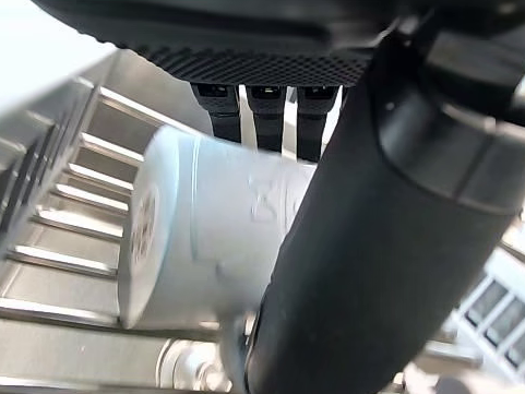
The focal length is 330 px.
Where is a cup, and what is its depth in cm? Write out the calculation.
Position in the image: (195, 227)
Opposite edges: (185, 326), (232, 144)
Size in the image = √((232 − 185)² + (326 − 144)²) = 188 px
Physical size ≈ 5.5 cm
Depth = focal length × physical size ÷ size in the image = 330 × 5.5 ÷ 188 = 9.7 cm
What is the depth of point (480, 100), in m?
0.047
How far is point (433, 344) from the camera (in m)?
0.273
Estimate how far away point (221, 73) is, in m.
0.077
